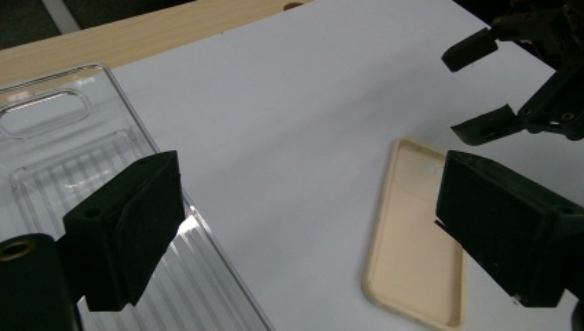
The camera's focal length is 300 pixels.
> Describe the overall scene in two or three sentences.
A pale work surface is seen from above, with dark gripper jaws reaching in at both sides and another dark gripper at the upper right. A transparent ridged tray-like item lies on the left, and a shallow rectangular item with rounded corners lies on the right. A strip of light wood runs along the far edge of the surface.
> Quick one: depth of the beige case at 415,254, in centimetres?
25.5 centimeters
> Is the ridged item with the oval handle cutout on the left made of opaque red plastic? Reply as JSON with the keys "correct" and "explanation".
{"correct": false, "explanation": "The ridged item on the left is clear and see-through, not opaque red."}
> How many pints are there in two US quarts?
Four pints
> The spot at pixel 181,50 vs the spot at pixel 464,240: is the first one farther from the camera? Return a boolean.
true
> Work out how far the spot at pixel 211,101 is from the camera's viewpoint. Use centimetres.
30.2 centimeters
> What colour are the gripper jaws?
Black
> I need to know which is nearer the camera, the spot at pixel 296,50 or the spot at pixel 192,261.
the spot at pixel 192,261
